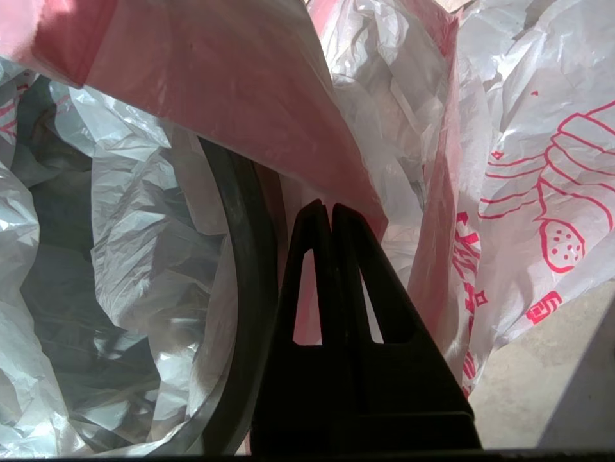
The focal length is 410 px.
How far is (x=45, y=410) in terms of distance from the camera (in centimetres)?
18.4

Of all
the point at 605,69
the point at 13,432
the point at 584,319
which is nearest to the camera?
the point at 13,432

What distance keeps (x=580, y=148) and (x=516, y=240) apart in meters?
0.085

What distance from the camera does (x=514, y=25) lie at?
0.309 meters

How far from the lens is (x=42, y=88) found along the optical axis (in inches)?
9.43

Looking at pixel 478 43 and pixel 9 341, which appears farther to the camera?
pixel 478 43

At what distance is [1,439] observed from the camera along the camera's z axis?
0.578ft

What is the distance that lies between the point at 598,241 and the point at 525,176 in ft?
0.188

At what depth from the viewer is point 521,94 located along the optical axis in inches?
11.36

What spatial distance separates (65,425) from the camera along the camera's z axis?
0.601 ft

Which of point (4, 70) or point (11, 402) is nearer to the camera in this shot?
point (11, 402)

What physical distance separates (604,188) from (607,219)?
0.024 m

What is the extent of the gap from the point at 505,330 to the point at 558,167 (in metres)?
0.112

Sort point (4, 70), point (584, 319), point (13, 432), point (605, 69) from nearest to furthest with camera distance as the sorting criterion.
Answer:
point (13, 432) < point (4, 70) < point (605, 69) < point (584, 319)

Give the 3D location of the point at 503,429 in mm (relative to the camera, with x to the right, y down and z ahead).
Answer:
(276, 279, 584)

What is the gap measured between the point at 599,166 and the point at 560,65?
0.086 meters

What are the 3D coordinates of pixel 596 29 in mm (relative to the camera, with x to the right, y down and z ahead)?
(196, -137, 283)

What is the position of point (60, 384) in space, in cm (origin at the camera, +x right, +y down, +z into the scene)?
(-11.7, 7.2, 19.2)

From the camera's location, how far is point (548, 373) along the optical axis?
546mm

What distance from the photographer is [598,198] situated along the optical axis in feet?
0.746

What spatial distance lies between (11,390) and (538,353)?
55.7cm

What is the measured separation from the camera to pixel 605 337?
1.726 ft

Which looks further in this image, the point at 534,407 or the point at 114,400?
the point at 534,407
